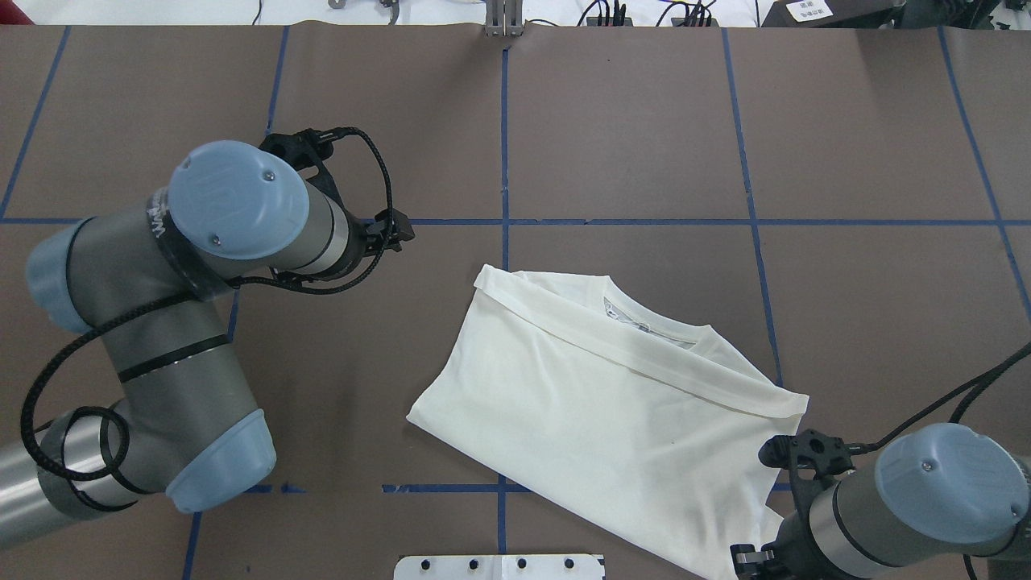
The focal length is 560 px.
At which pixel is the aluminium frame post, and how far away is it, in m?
(504, 18), 0.990 m
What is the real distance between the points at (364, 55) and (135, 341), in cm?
78.9
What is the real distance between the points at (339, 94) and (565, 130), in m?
0.398
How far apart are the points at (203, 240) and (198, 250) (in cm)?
2.5
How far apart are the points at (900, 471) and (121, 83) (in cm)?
122.9
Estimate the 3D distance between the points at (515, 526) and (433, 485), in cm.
12.2
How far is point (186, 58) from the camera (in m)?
1.011
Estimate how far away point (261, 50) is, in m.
1.020
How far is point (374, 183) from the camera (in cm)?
92.7
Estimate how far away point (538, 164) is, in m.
0.937
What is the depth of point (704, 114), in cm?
98.0
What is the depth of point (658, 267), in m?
0.875
